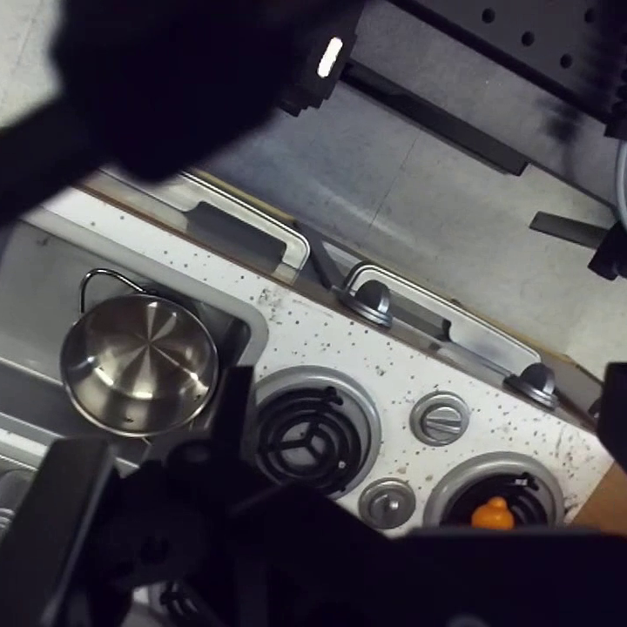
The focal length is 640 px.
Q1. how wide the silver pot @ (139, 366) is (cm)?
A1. 13.2cm

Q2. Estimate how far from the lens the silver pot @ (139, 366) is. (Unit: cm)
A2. 55.5cm

